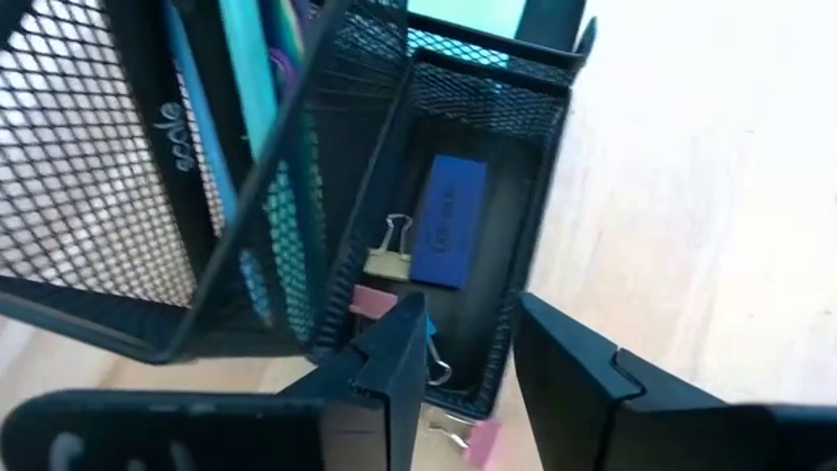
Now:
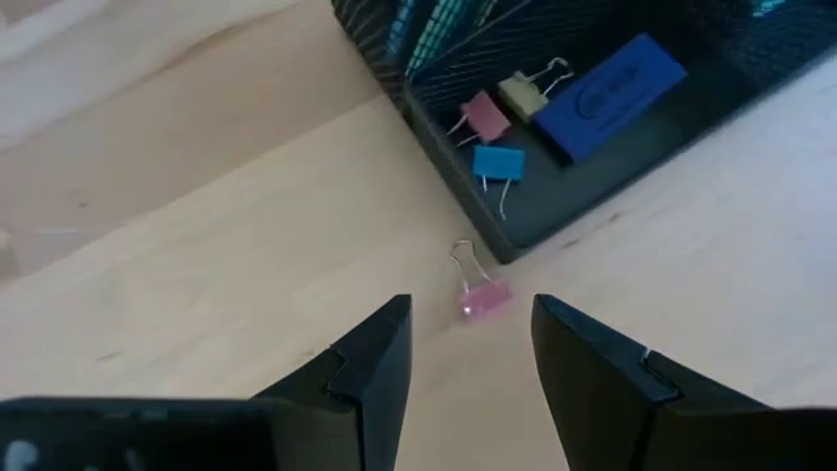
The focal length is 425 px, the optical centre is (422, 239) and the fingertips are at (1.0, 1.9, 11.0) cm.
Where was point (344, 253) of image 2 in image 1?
out of view
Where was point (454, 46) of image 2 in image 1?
[320, 285]
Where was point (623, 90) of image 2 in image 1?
[455, 211]
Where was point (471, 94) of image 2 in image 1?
[350, 295]
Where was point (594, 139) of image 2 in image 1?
[462, 262]
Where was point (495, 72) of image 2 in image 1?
[356, 265]
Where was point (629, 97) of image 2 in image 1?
[463, 212]
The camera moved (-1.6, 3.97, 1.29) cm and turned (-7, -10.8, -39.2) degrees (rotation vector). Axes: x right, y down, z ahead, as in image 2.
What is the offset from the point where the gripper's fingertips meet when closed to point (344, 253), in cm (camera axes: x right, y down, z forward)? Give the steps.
In image 1: out of view, so can't triangulate
Depth: about 14.3 cm
Right of the camera = (x - centre x) * depth / focal length = (344 - 422) * 14.3 / 425 = -2.6 cm
Down from the camera = (y - centre y) * depth / focal length = (253 - 239) * 14.3 / 425 = 0.5 cm
Offset = (right, down, depth) - fingertips = (-2.6, 0.5, 14.3) - (1.0, 1.9, 11.0) = (-3.6, -1.4, 3.3) cm
Between the fingers? no
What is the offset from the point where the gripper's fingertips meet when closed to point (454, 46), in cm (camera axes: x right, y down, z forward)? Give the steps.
In image 1: (320, 285)
Lens distortion: small
With the camera's turn undone = (320, 285) rotated by (7, 10.8, 39.2) degrees = (407, 189)
Shift in y = 189 - 46 = 143 px
Pixels from centre = 189 - 239 = -50 px
Depth = (focal length * move down - pixels from centre * move ahead) / shift = (425 * 3.97 - (-50) * 1.29) / 143 = (1687.25 - (-64.5)) / 143 = 1751.75 / 143 = 12.2 cm
Right of the camera = (x - centre x) * depth / focal length = (454 - 422) * 12.2 / 425 = 0.9 cm
Down from the camera = (y - centre y) * depth / focal length = (46 - 239) * 12.2 / 425 = -5.5 cm
Offset = (right, down, depth) - fingertips = (0.9, -5.5, 12.2) - (1.0, 1.9, 11.0) = (-0.1, -7.4, 1.2) cm
Between the fingers? no
